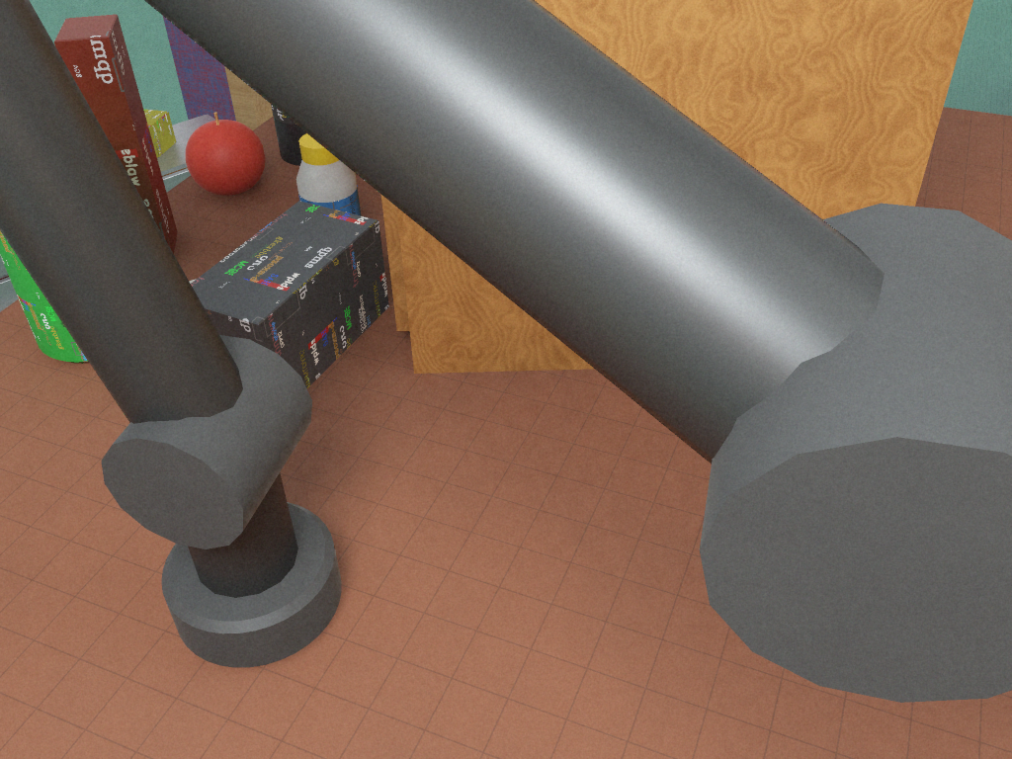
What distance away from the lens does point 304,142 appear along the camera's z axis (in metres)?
0.684

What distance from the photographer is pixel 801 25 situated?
19.28 inches

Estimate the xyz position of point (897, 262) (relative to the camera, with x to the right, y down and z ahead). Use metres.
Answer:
(0.070, -0.021, 0.171)

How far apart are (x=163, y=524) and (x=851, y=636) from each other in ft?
1.046

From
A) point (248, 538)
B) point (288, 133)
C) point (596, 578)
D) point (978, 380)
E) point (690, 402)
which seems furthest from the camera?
point (288, 133)

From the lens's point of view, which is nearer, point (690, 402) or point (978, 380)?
point (978, 380)

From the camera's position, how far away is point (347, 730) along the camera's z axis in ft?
1.426

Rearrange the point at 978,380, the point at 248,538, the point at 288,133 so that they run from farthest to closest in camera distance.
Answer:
the point at 288,133, the point at 248,538, the point at 978,380

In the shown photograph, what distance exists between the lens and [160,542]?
0.524 m

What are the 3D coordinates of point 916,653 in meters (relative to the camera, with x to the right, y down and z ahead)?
(0.070, 0.047, 0.164)

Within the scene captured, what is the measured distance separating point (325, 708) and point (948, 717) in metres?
0.284

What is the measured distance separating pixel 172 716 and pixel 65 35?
45.3cm

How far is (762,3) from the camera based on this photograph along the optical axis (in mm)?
482

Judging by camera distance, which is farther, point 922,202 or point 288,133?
point 288,133

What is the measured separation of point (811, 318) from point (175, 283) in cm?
27.8

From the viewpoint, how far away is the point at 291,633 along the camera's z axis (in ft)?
1.487

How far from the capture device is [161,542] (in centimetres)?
52.4

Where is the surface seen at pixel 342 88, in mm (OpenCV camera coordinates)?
(-30, -54, 178)

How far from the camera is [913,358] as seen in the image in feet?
0.493

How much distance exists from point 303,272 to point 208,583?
0.719 feet

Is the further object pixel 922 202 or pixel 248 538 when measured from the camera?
pixel 922 202

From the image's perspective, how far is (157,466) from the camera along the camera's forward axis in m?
0.384

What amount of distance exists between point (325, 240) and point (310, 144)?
3.82 inches
